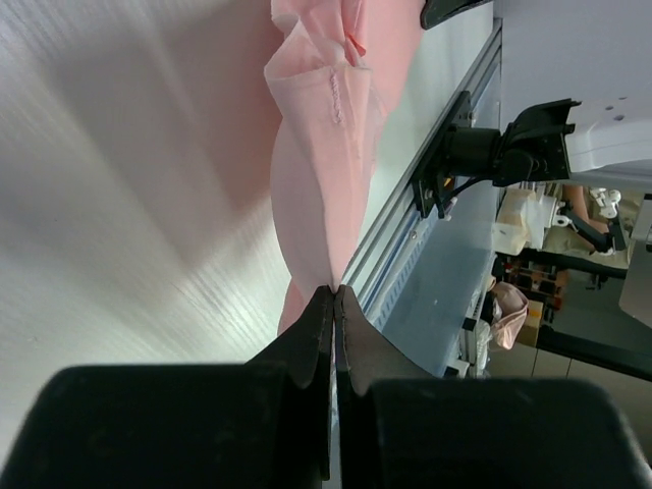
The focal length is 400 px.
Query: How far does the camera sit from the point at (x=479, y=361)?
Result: 40.5 inches
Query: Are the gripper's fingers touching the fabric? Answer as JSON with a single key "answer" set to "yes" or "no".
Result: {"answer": "yes"}
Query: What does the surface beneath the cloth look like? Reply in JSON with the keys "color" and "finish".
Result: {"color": "white", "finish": "slightly shiny"}
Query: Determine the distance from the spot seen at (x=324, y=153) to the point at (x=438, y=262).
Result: 20.8 inches
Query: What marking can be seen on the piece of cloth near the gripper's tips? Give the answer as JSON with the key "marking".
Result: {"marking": "a short line of raised stitching"}
